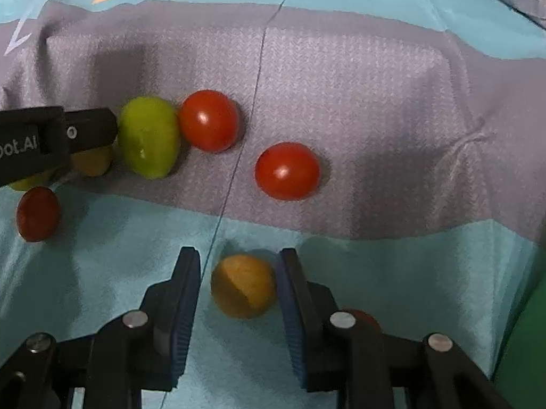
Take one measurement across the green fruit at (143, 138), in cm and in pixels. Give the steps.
Actual size ≈ 3.1 cm
Opposite edges: (118, 138), (180, 138)
Apparent size = 180 - 118 = 62 px
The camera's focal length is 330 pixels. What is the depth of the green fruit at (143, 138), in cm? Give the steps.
Depth = focal length * actual size / apparent size = 330 * 3.1 / 62 = 16.5 cm
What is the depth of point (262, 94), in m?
0.174
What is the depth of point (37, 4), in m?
0.284
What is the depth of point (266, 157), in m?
0.147
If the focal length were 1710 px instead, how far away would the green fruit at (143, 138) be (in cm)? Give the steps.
Depth = focal length * actual size / apparent size = 1710 * 3.1 / 62 = 85.5 cm
